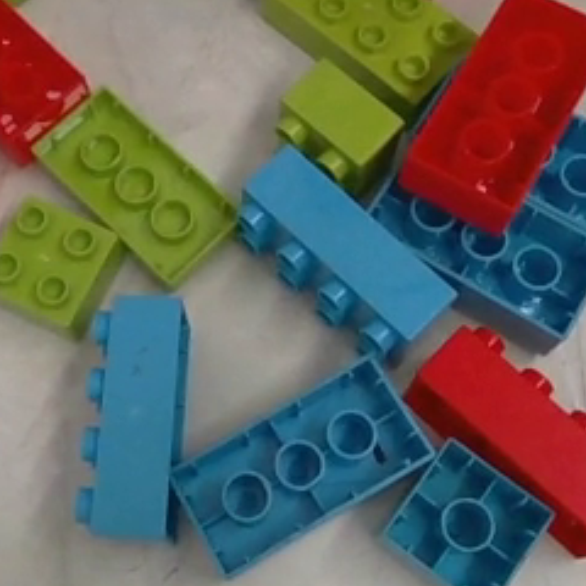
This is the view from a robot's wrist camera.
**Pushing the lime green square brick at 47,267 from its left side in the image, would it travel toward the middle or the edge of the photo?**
The middle

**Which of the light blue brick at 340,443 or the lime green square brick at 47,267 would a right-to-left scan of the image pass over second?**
The lime green square brick

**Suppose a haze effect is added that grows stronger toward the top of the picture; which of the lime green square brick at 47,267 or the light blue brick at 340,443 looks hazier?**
The lime green square brick

